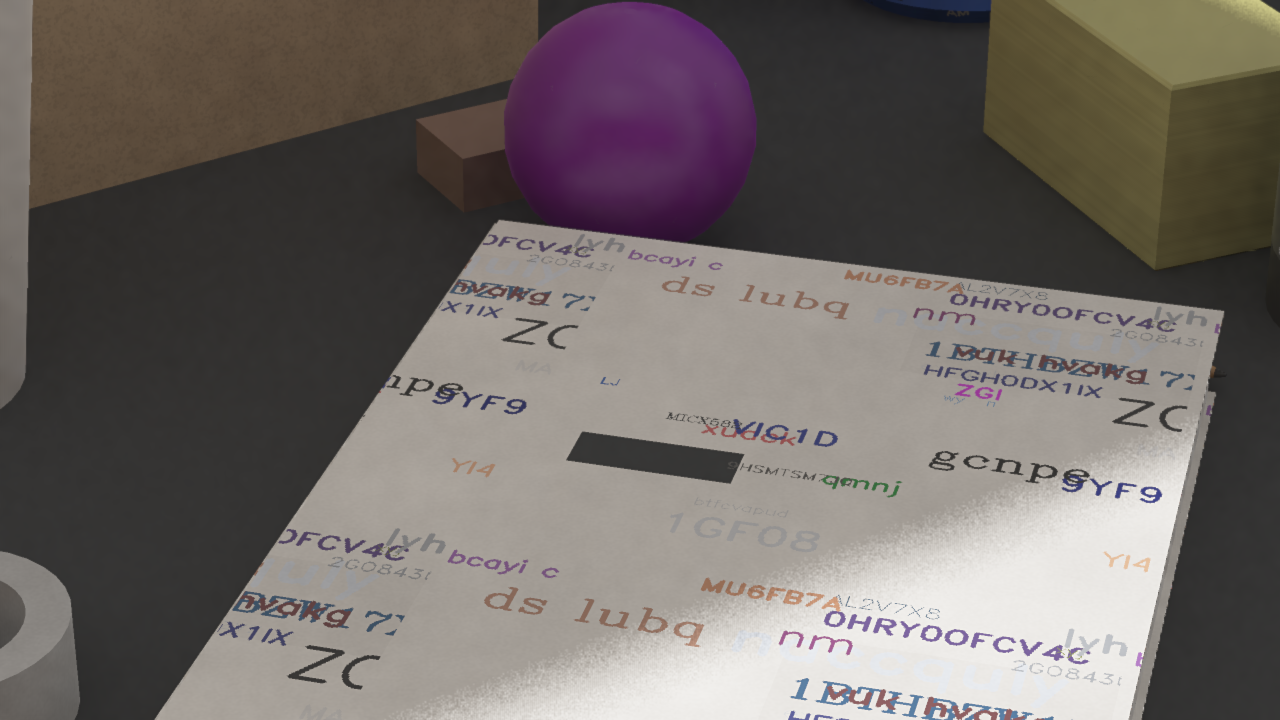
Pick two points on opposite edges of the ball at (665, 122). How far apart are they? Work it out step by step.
True size ≈ 5.5 cm
Endpoints: (506, 103), (755, 134)
Apparent size = √((755 − 506)² + (134 − 103)²) = 251 px
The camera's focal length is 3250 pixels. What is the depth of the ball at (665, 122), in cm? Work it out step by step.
Depth = focal length × true size / apparent size = 3250 × 5.5 / 251 = 71.2 cm
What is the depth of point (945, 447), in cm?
62.2
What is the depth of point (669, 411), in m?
0.634
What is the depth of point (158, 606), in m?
0.610
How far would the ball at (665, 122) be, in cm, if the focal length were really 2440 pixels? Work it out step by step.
Depth = focal length × true size / apparent size = 2440 × 5.5 / 251 = 53.5 cm
